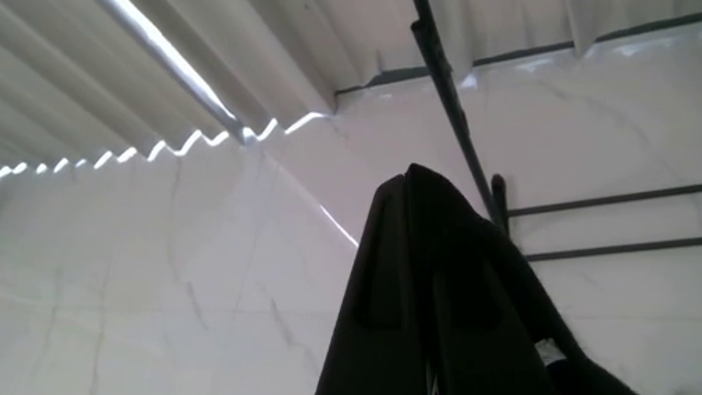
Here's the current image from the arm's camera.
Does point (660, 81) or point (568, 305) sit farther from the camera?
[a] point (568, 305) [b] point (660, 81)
b
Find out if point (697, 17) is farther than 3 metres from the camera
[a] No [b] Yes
a
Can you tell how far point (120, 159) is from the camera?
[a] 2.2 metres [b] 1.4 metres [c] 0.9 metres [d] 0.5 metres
a
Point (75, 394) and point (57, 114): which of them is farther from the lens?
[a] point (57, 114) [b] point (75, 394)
a
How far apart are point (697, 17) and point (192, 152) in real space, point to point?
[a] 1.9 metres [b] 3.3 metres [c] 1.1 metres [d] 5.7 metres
a
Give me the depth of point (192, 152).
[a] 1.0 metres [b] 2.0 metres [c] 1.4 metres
b
